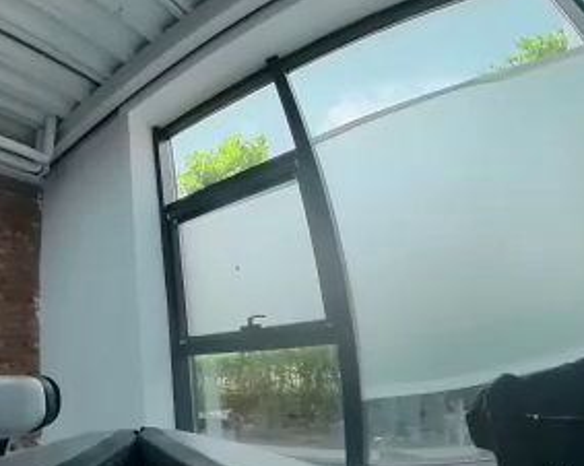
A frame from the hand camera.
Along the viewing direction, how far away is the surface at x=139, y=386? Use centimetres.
approx. 128.1 cm
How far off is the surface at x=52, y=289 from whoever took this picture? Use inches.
approx. 65.9 in
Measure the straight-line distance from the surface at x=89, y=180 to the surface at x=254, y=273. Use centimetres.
approx. 129.3 cm
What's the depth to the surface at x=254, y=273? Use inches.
approx. 63.1 in
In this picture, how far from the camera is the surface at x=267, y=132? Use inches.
approx. 71.0 in
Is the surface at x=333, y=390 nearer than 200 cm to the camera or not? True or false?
true
